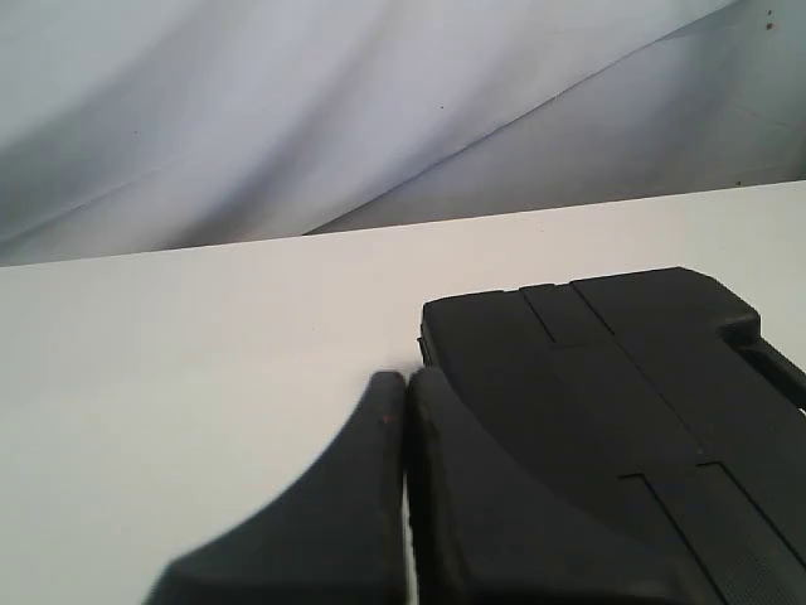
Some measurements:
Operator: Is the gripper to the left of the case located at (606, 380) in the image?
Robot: yes
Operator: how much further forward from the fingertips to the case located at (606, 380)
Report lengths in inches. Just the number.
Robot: 7.8
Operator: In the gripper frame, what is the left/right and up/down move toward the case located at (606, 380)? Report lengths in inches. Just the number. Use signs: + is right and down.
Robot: 4.4, 4.0
